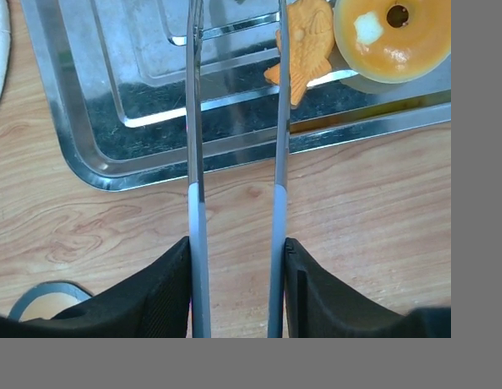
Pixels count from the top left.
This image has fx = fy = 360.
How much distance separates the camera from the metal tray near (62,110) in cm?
24.4
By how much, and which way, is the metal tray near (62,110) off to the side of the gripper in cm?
12.5 left
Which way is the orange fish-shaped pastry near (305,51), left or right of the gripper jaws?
right
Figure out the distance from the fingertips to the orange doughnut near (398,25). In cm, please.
15.3
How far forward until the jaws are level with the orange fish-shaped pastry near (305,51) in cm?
12.5
